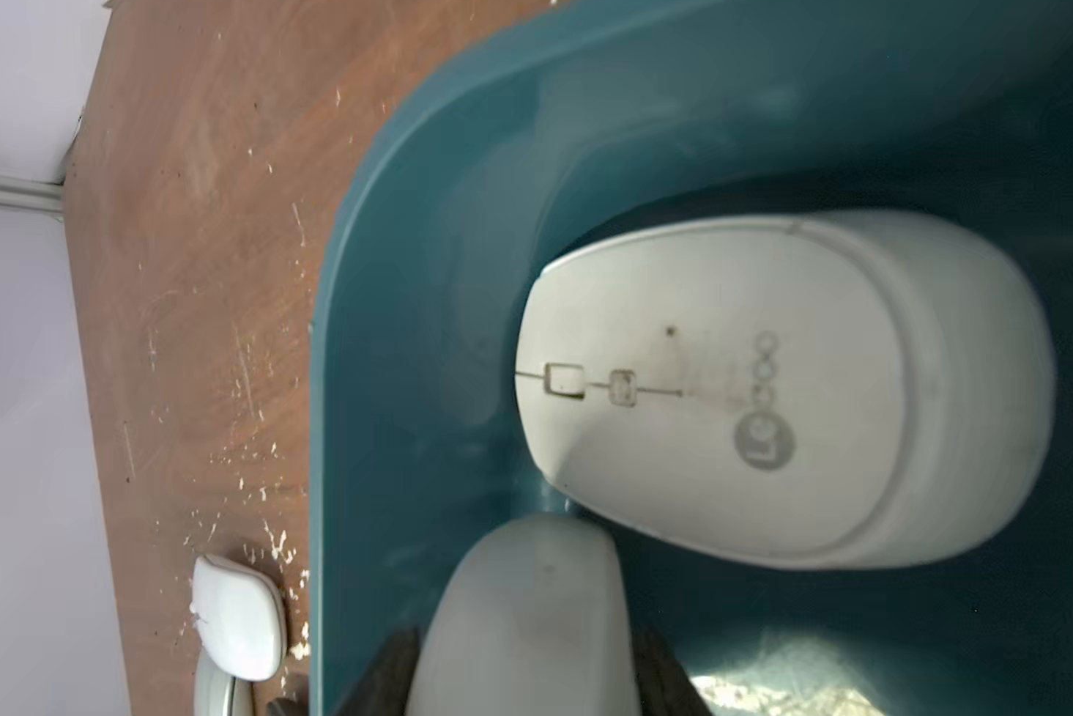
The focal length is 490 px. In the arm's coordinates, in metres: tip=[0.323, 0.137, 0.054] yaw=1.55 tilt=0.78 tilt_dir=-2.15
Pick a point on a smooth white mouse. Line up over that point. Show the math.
Smooth white mouse: pixel (786, 384)
Where the gripper would land: (623, 583)
Error right in the picture ≈ 0.041 m
Error up in the picture ≈ 0.053 m
Picture right, in the arm's axes = (cos(yaw), sin(yaw)) = (cos(1.55), sin(1.55)) = (0.021, 1.000)
Picture up, in the arm's axes = (-sin(yaw), cos(yaw)) = (-1.000, 0.021)
Move = error right × picture right + error up × picture up = 0.041 × (0.021, 1.000) + 0.053 × (-1.000, 0.021) = (-0.052, 0.042) m
New position = tip + move = (0.323, 0.137) + (-0.052, 0.042) = (0.271, 0.179) m
Length of the move = √((-0.052)² + 0.042²) = 0.067 m
Lined up before moving (within 0.02 m)? 0.067 ≥ 0.02, so no
